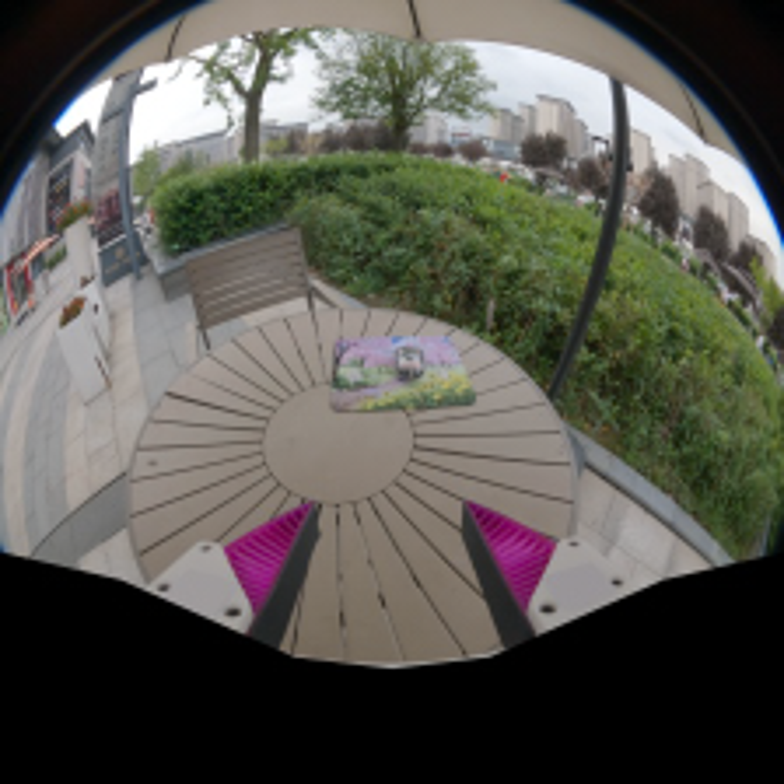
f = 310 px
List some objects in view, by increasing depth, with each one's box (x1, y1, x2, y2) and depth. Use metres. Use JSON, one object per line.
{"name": "colorful picture placemat", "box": [332, 336, 476, 413], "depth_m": 0.606}
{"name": "brown wooden chair", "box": [186, 228, 315, 350], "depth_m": 1.066}

